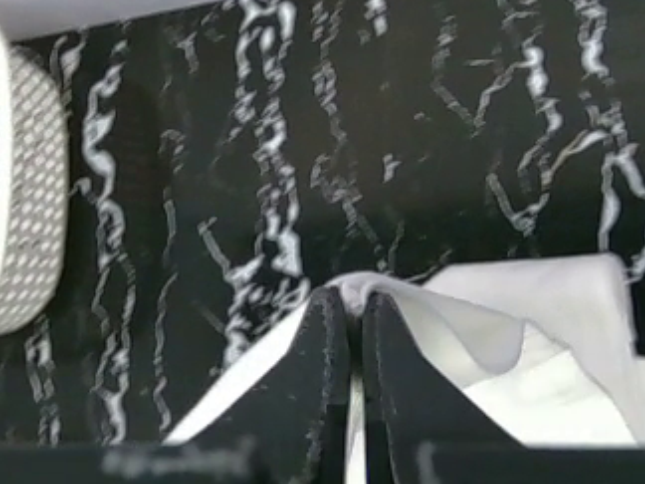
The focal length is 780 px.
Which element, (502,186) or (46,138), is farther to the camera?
(46,138)

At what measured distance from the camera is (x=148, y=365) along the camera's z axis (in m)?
0.526

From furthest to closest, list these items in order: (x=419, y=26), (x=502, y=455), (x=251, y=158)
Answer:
(x=251, y=158), (x=419, y=26), (x=502, y=455)

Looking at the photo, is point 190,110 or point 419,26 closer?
point 419,26

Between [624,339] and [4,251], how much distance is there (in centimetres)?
36.2

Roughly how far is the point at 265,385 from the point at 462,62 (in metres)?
0.398

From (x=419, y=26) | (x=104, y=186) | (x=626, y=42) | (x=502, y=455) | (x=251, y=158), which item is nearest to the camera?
(x=502, y=455)

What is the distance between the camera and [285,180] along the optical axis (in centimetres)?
50.2

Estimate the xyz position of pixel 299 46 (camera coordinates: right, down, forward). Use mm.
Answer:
(-15, -128, 510)

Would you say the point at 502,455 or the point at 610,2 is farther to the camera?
the point at 610,2

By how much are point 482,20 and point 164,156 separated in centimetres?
23.2

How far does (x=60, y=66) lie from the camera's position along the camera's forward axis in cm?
58.7

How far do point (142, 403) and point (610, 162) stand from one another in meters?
0.332

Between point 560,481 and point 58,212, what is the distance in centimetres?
54.3

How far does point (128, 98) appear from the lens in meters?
0.559

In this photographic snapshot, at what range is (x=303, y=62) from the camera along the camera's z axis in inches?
19.96

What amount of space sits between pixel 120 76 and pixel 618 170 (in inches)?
13.73

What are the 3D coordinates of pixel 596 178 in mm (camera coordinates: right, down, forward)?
(153, -36, 426)

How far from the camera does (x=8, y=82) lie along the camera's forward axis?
1.592 ft

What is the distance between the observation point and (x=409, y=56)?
479 mm

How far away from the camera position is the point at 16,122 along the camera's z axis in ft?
1.609

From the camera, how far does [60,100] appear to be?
58.3 cm

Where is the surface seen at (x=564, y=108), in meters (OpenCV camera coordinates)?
(0.139, -0.077, 0.437)
